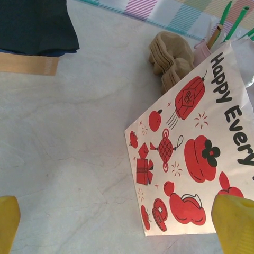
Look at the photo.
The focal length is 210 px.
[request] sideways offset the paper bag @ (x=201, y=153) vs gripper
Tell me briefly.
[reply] My estimate is 10.5 cm right.
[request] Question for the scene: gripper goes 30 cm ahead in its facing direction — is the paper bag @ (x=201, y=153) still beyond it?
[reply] nope
